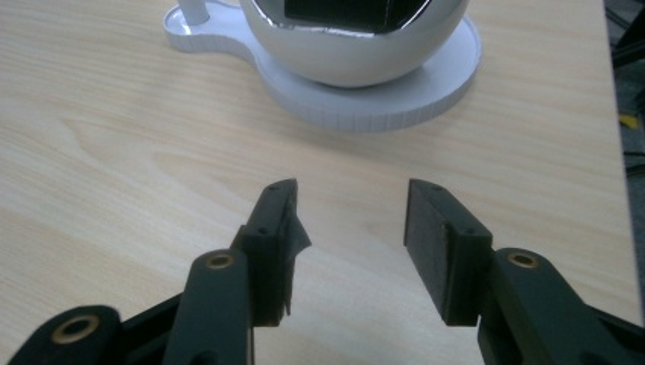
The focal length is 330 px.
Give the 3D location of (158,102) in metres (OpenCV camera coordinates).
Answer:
(-0.121, -0.059, 0.244)

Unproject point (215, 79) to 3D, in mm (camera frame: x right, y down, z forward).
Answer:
(-82, -79, 254)

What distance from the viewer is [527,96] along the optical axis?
0.749ft

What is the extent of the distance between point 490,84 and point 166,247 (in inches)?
9.39

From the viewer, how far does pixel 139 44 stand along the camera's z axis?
28.6 cm

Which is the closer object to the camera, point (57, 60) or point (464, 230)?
point (464, 230)

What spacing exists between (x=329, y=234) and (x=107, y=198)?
0.447ft

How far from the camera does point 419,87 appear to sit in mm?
219

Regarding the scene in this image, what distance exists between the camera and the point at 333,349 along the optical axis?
147 millimetres

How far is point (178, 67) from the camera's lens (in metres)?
0.265

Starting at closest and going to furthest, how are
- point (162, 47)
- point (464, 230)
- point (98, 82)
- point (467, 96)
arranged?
point (464, 230), point (467, 96), point (98, 82), point (162, 47)

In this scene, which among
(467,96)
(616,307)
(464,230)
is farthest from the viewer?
(467,96)

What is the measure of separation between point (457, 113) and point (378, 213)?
9.6cm

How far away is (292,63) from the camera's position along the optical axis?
19.4 cm

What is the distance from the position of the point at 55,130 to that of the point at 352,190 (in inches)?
8.45

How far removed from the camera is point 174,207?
193 millimetres

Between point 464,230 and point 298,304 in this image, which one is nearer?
point 464,230

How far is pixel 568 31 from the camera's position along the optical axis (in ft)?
0.876

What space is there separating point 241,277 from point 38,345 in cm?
3.1

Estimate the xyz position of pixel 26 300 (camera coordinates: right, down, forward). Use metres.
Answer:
(-0.149, 0.060, 0.166)

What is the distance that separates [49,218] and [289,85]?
0.166 meters

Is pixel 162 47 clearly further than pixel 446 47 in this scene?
Yes

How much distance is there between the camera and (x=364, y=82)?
0.660 ft
